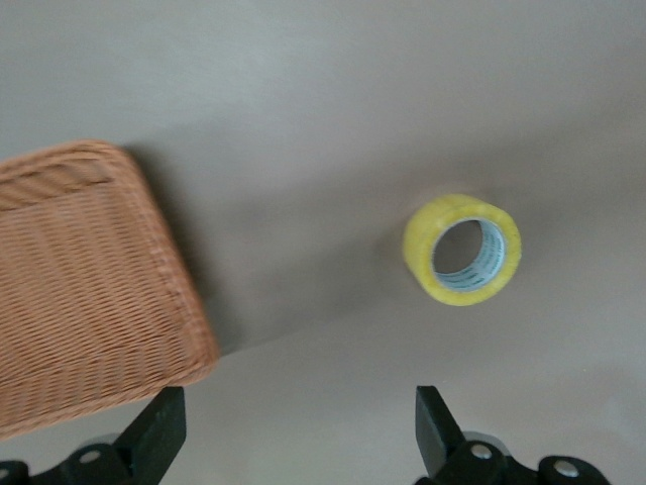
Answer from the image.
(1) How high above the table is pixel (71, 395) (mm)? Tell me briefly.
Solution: Pixel (71, 395) is 45 mm above the table.
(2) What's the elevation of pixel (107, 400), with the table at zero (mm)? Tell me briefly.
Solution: Measured up from the table, pixel (107, 400) is at 61 mm.
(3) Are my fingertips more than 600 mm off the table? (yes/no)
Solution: No
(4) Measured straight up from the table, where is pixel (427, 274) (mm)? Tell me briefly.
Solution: Measured up from the table, pixel (427, 274) is at 39 mm.
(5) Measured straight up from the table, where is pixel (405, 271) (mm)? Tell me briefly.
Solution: Measured up from the table, pixel (405, 271) is at 0 mm.
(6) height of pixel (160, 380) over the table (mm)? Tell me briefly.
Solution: Pixel (160, 380) is 58 mm above the table.
